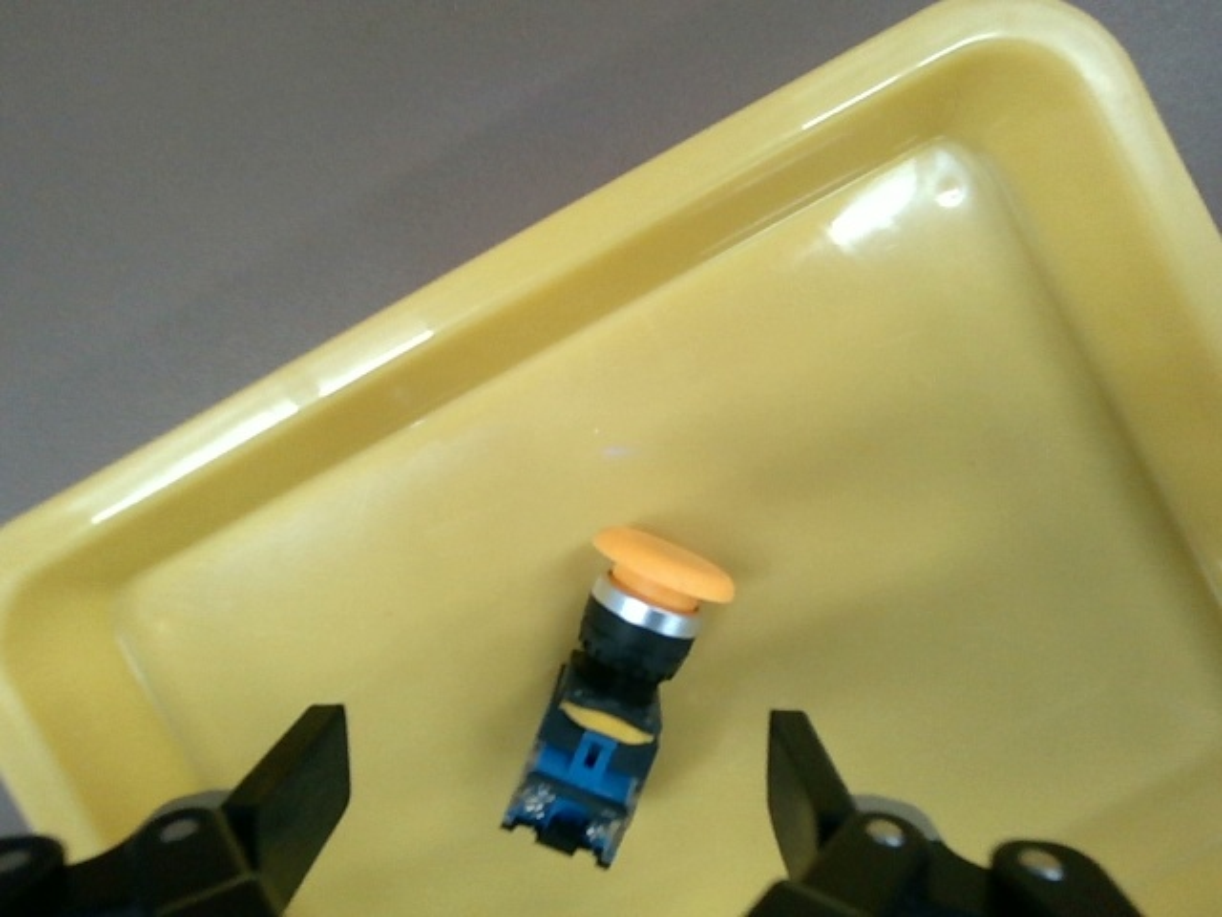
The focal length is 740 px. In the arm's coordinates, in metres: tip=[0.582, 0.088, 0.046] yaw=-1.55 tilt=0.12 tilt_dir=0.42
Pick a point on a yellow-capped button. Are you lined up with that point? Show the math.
Yellow-capped button: pixel (623, 696)
Going straight down, the gripper lands at: (572, 712)
Error right in the picture ≈ 0.012 m
Error up in the picture ≈ 0.003 m
Picture right, in the arm's axes = (cos(yaw), sin(yaw)) = (cos(-1.55), sin(-1.55)) = (0.021, -1.000)
Picture up, in the arm's axes = (-sin(yaw), cos(yaw)) = (1.000, 0.021)
Move = error right × picture right + error up × picture up = 0.012 × (0.021, -1.000) + 0.003 × (1.000, 0.021) = (0.003, -0.012) m
Target = tip + move = (0.582, 0.088) + (0.003, -0.012) = (0.585, 0.076) m
Length of the move = √(0.003² + (-0.012)²) = 0.012 m
Lined up (within 0.02 m)? 0.012 < 0.02, so yes
